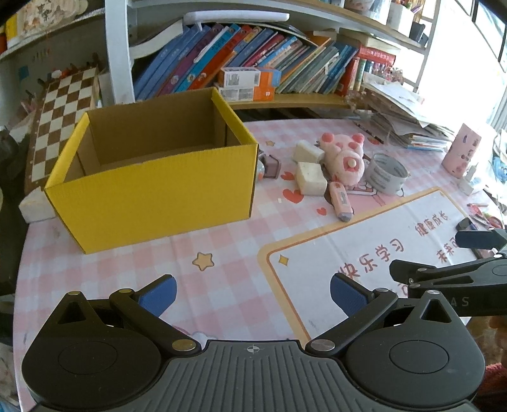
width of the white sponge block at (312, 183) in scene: 49 mm.
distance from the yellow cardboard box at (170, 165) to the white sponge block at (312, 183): 224 mm.
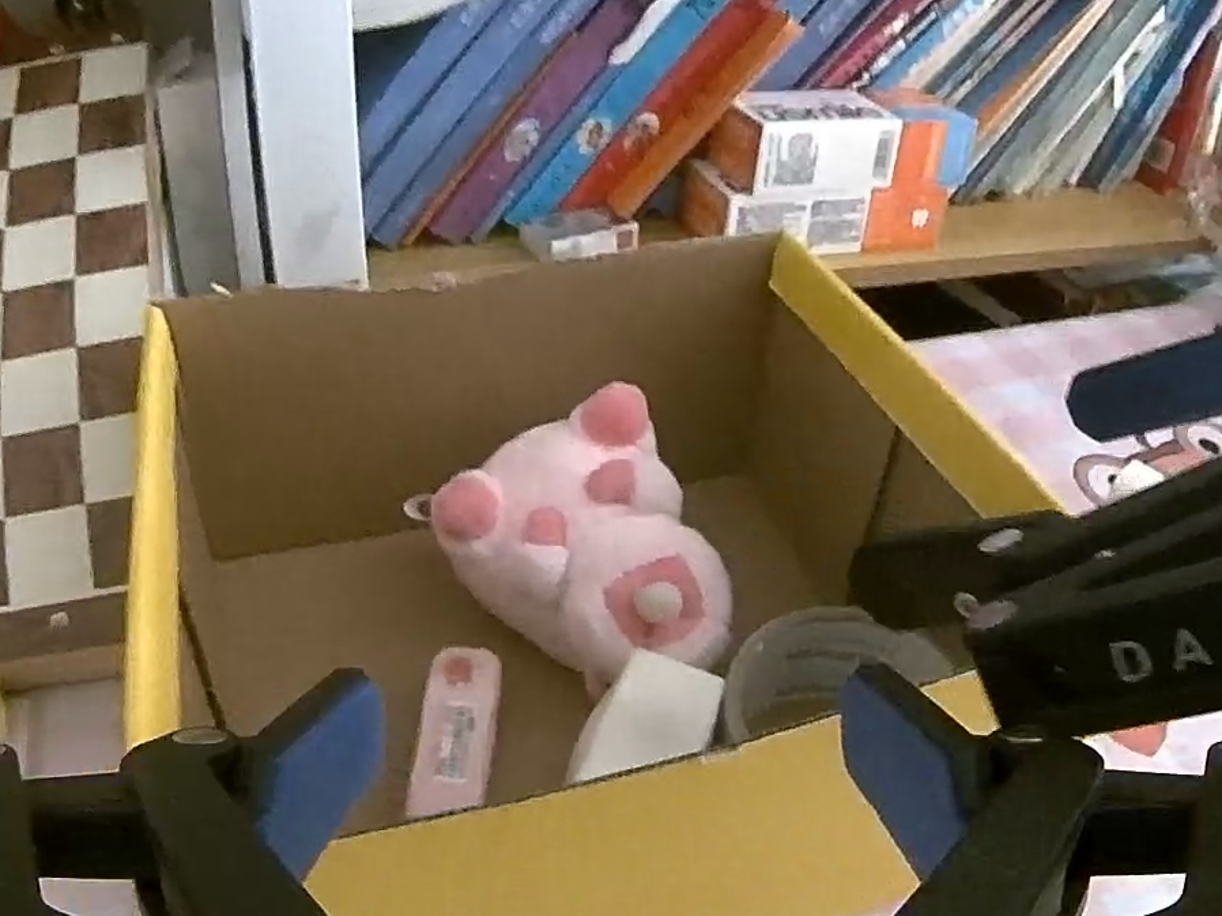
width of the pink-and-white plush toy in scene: 71 mm.
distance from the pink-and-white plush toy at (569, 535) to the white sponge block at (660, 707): 65 mm.
